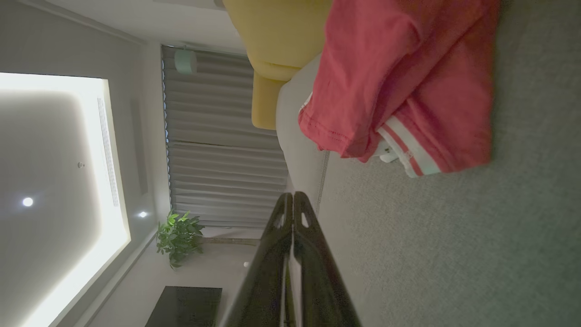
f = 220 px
lens-to-point at 450,24 distance: 116 mm
the point at 257,222 observed depth: 4305 mm
sensor-to-point at 526,59 distance: 103 mm
which farther the point at 197,71 or the point at 517,46: the point at 197,71
depth at the point at 218,192: 4019 mm
distance from camera to the point at 508,205: 109 mm
distance from the point at 508,205 to the point at 450,24: 99 mm
